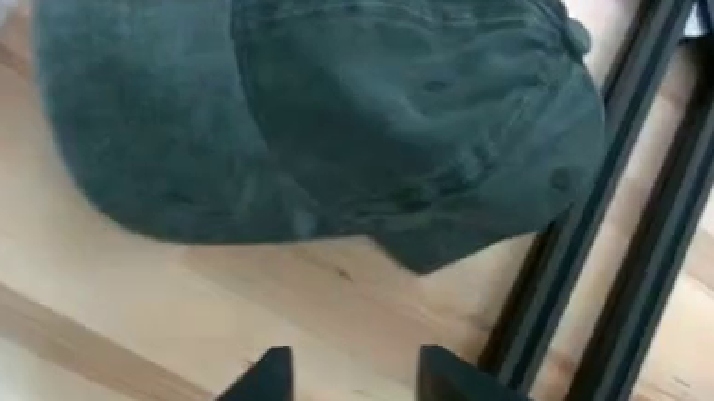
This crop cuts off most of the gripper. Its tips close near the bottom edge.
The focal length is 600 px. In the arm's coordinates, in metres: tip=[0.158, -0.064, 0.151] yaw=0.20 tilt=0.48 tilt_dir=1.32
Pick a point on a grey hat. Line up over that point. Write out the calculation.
Grey hat: at (302, 94)
Going straight down, the gripper lands at: (251, 347)
Gap right in the image ≈ 0.010 m
Gap up in the image ≈ 0.097 m
Image right, in the arm's axes = (cos(yaw), sin(yaw)) = (cos(0.20), sin(0.20)) = (0.980, 0.199)
Image up, in the arm's axes = (-sin(yaw), cos(yaw)) = (-0.199, 0.980)
Move = gap right * image right + gap up * image up = 0.010 * (0.980, 0.199) + 0.097 * (-0.199, 0.980) = (-0.010, 0.097) m
Target = tip + move = (0.158, -0.064) + (-0.010, 0.097) = (0.148, 0.033) m
Distance to move = sqrt((-0.010)^2 + 0.097^2) = 0.098 m
Lined up already (within 0.02 m)? 0.098 >= 0.02, so no
